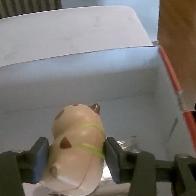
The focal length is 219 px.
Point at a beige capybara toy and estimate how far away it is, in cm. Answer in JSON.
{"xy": [76, 148], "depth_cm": 12.5}
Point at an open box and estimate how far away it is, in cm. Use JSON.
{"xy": [76, 78], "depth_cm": 33.5}
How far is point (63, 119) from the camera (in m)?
0.148
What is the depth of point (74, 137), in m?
0.131
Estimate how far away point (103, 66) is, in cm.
32.0
